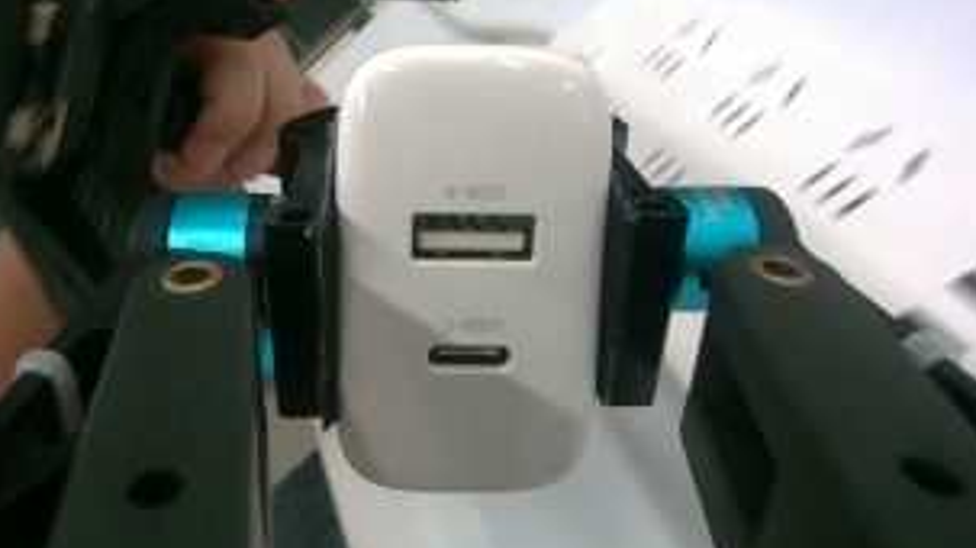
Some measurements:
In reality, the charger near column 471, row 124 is 3 cm wide.
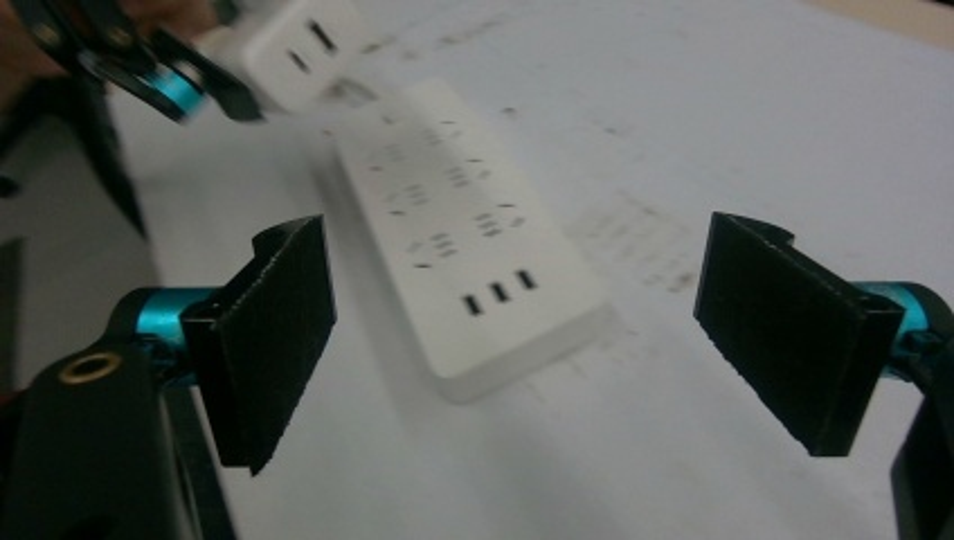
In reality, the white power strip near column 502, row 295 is 9 cm wide.
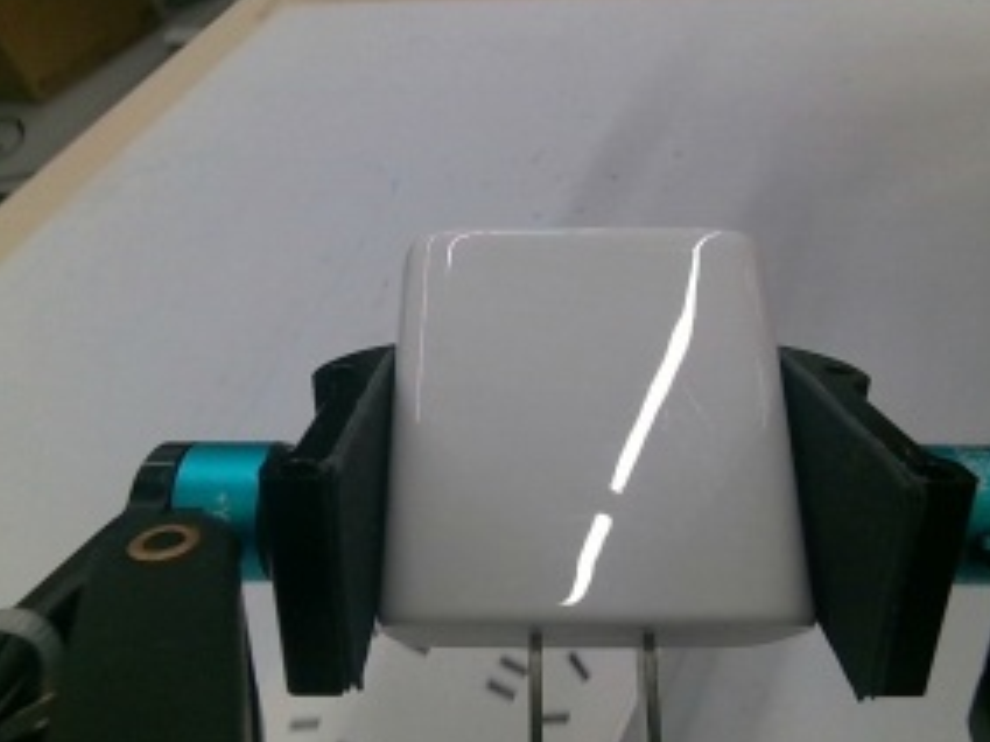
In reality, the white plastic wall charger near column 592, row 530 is 5 cm wide.
